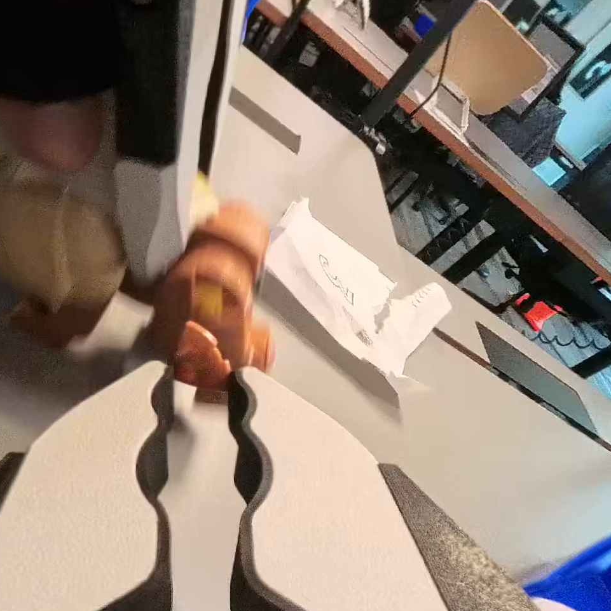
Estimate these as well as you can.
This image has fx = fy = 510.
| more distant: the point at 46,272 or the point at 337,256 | the point at 337,256 |
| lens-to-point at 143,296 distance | 178 mm |
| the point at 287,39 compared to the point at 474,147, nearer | the point at 287,39 |
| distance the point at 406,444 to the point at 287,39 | 1580 mm |
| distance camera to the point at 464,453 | 534 mm |
